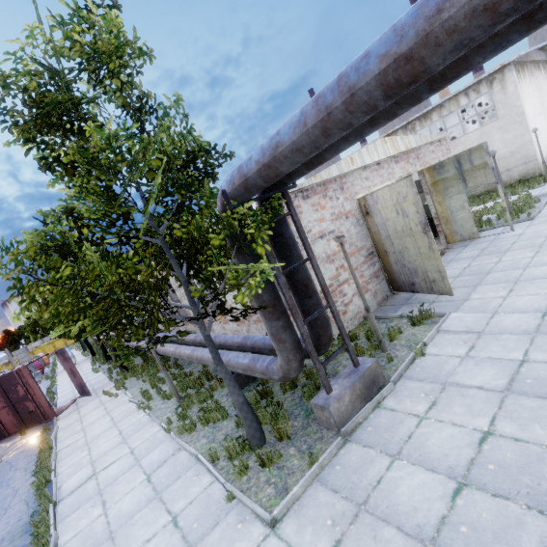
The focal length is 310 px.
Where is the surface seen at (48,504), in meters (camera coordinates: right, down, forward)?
(-5.74, 5.89, 7.55)

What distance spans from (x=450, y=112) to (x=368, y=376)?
2602cm

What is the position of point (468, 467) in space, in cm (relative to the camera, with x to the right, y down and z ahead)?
(274, 273, 426)

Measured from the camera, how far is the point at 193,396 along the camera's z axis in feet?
35.0

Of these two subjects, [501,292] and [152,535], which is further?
[501,292]

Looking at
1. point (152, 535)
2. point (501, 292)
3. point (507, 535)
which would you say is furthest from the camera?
point (501, 292)

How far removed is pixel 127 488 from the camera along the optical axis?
7.07m

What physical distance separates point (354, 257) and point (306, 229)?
2.35m

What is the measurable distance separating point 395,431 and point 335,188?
8150 mm

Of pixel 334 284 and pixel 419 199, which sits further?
pixel 334 284

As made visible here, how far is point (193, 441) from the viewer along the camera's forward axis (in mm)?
7880

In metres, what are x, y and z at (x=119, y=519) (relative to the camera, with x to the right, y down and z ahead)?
(-3.21, 5.12, 6.16)

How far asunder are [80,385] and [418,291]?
1756 cm

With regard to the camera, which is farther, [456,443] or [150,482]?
[150,482]

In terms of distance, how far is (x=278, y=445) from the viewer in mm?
6358

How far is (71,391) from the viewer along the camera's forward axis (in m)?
20.1

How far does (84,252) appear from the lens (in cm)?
1634

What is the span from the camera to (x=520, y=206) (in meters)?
15.4

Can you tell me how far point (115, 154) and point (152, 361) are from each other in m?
14.1

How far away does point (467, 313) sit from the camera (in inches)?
331

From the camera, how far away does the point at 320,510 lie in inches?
178

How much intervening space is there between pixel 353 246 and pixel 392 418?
664 centimetres

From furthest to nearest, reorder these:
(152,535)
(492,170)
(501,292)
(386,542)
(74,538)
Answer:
(492,170), (501,292), (74,538), (152,535), (386,542)
